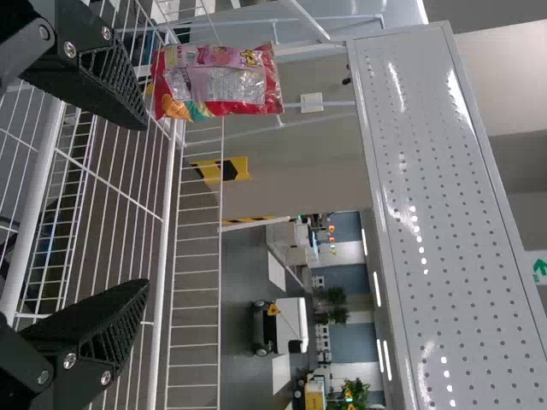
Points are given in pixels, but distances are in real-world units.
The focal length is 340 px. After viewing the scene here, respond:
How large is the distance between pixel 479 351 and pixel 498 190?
9.24 inches

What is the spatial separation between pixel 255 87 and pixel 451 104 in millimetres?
333

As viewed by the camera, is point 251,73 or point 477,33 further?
point 477,33

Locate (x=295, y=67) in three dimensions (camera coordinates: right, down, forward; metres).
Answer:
(0.104, -0.783, 1.940)

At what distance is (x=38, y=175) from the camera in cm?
32.1

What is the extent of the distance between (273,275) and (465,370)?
6.337 meters

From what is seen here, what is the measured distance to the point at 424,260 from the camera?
0.478 m

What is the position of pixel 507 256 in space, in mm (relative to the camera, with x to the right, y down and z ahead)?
(320, 75, 465)

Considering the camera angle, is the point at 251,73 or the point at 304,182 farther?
the point at 304,182

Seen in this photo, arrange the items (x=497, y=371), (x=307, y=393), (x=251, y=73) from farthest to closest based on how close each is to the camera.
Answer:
(x=307, y=393), (x=251, y=73), (x=497, y=371)

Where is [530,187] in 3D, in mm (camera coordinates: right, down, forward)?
(1606, -99, 2118)

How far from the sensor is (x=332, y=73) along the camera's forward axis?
1.875m

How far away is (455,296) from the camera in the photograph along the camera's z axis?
455mm

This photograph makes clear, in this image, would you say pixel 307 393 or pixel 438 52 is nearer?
pixel 438 52

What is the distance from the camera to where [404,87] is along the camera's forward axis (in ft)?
1.926

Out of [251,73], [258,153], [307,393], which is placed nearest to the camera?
[251,73]

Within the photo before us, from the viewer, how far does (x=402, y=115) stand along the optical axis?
1.864 ft

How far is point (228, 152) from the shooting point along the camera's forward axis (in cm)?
181.1

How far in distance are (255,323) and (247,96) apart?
15.130ft

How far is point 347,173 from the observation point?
1847 mm

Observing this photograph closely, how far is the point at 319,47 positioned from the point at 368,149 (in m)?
0.254

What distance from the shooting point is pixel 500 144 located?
1632mm

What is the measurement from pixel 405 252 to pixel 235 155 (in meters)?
1.413
